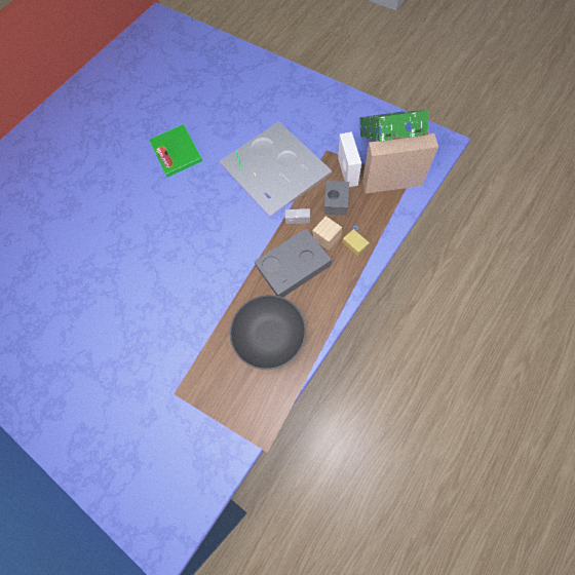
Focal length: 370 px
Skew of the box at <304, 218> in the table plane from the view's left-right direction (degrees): 0 deg
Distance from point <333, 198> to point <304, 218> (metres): 0.086 meters
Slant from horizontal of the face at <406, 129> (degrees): 46 deg
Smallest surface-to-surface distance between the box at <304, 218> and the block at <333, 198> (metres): 0.030 meters
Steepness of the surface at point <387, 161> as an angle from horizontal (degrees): 90 deg
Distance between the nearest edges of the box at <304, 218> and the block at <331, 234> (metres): 0.031 meters
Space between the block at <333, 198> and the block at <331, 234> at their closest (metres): 0.030 meters
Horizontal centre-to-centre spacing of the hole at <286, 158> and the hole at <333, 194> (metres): 0.156 meters
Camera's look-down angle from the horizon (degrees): 69 deg
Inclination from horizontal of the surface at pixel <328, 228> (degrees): 0 deg
